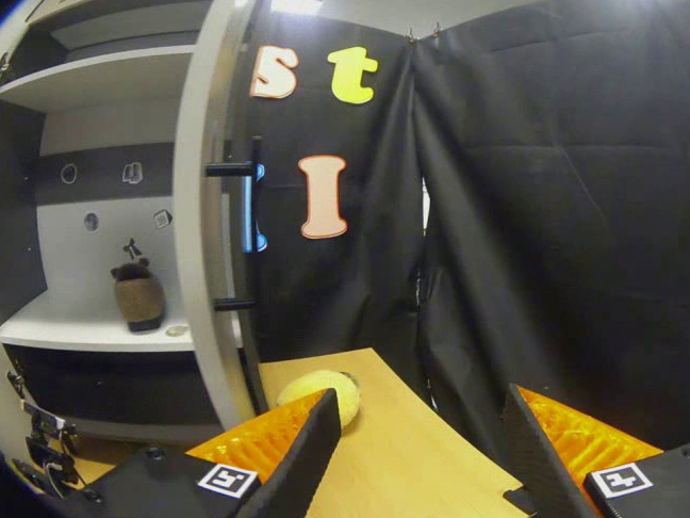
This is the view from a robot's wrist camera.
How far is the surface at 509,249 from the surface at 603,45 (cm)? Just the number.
69.0
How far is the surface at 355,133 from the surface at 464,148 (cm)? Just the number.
43.0
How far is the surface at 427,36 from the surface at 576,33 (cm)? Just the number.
76.2
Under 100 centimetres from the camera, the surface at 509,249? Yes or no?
Yes.
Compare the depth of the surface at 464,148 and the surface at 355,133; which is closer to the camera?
surface at 464,148
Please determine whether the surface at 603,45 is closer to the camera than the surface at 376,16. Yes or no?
Yes.
